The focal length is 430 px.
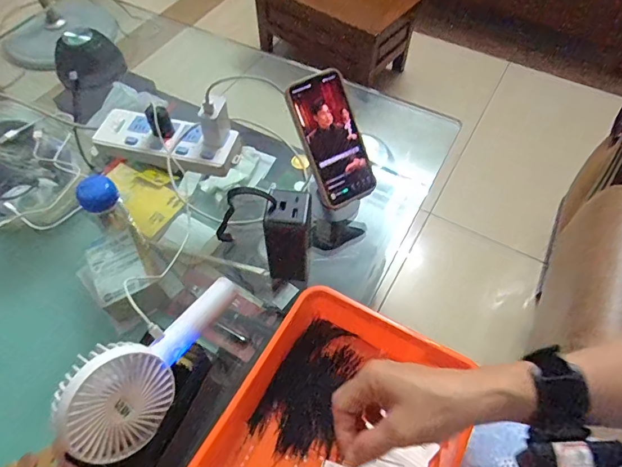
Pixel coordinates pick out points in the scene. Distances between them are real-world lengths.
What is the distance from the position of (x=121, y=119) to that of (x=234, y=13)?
1.241m

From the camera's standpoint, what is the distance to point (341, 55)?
1.662 meters

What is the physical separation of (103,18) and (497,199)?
1.760 meters

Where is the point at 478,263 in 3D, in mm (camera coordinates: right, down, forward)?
(490, 86, 1262)

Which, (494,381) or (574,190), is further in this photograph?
(574,190)

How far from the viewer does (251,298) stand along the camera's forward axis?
732mm

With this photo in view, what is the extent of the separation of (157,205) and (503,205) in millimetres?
966

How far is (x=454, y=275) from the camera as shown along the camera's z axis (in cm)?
132.2

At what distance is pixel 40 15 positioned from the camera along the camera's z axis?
1785 mm

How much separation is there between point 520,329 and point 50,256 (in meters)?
1.264

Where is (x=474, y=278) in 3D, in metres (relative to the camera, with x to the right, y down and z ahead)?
(0.494, 0.137, 1.301)

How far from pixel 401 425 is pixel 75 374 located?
0.910 ft

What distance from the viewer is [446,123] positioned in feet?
2.536

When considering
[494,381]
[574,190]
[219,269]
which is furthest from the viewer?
[574,190]

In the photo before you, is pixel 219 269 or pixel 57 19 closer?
pixel 219 269

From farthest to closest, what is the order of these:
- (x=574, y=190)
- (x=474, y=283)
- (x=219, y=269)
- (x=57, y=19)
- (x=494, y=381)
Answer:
(x=57, y=19)
(x=474, y=283)
(x=574, y=190)
(x=219, y=269)
(x=494, y=381)

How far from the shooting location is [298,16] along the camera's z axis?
1.601 meters

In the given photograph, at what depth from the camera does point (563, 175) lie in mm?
1152

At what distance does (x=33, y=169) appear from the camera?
841mm

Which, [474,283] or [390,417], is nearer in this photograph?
[390,417]

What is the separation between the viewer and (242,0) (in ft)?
5.561

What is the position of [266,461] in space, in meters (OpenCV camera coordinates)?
(-0.046, 0.240, 0.454)

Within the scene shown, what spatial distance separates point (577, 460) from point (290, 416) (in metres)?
0.273
